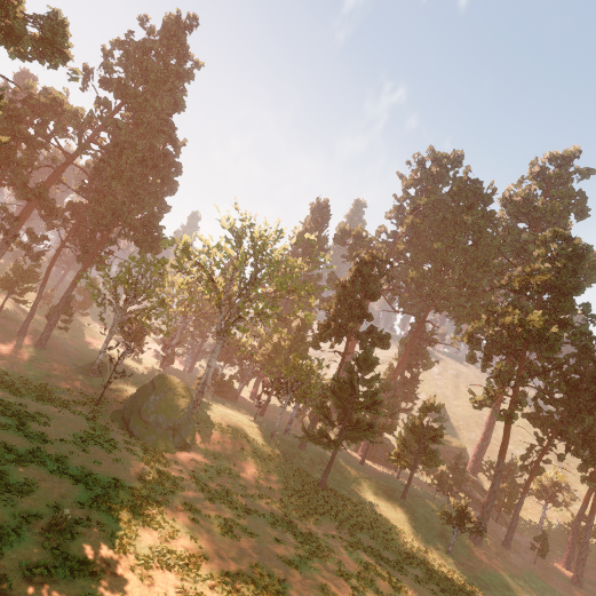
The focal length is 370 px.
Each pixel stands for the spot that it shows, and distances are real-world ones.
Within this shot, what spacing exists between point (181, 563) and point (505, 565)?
3447cm

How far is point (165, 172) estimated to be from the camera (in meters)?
41.9

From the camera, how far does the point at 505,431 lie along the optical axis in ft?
126

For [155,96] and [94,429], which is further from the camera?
[155,96]

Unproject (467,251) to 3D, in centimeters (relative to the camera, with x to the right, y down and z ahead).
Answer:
(2524, -685, 5537)

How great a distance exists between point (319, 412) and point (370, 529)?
10.6 m

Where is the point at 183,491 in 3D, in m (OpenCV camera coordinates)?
(-7.40, 12.53, 23.03)

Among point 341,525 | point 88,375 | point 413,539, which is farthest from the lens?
point 88,375

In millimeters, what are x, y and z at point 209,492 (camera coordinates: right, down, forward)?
(-6174, 13656, 24975)

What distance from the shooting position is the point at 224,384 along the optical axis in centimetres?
5292

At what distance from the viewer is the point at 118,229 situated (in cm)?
6960

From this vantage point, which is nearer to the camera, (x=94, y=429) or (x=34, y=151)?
(x=94, y=429)

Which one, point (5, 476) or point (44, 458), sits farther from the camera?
point (44, 458)

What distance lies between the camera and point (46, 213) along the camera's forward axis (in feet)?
139

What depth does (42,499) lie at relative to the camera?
50.9 feet

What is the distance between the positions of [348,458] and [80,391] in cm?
3250

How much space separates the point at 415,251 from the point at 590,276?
2292 centimetres

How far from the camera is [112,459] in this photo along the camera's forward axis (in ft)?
73.4

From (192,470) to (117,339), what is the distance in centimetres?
5486

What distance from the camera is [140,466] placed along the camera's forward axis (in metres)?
23.4

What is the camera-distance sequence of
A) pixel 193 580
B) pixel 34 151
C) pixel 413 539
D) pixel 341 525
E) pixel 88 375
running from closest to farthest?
pixel 193 580 → pixel 341 525 → pixel 413 539 → pixel 88 375 → pixel 34 151

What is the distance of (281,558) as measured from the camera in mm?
20580

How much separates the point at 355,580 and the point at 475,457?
41.1m
